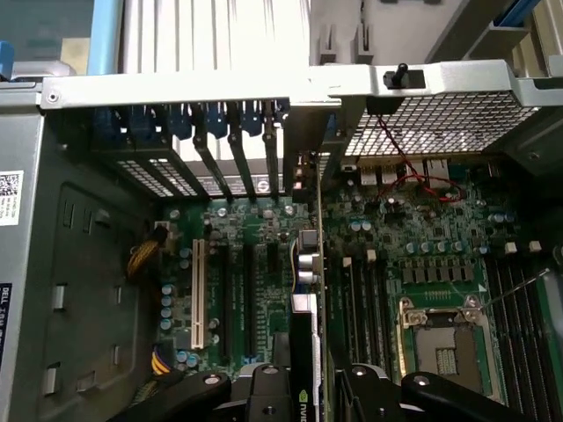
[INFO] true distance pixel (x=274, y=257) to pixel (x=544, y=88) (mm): 210
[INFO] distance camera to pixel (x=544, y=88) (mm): 180
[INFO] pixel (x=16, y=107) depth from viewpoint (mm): 162
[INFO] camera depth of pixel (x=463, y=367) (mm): 273
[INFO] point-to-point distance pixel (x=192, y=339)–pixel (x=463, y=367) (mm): 216
